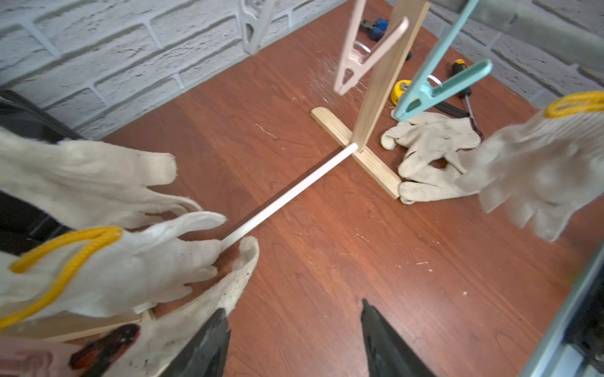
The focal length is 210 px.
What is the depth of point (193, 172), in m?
0.384
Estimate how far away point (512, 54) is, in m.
0.476
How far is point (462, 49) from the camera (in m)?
0.539
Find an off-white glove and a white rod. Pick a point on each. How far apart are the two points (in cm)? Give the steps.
Off-white glove: at (433, 135), depth ~ 39.9 cm
White rod: at (242, 231), depth ~ 33.0 cm
Offset across the image ~ 37.6 cm
Depth offset = 39.9 - 33.0 = 6.9 cm
Total distance = sqrt(offset across the image**2 + depth offset**2) = sqrt(37.6**2 + 6.9**2) = 38.2 cm
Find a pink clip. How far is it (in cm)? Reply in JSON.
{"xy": [355, 62], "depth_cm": 15.5}
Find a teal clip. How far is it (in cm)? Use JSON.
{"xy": [422, 96], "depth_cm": 14.9}
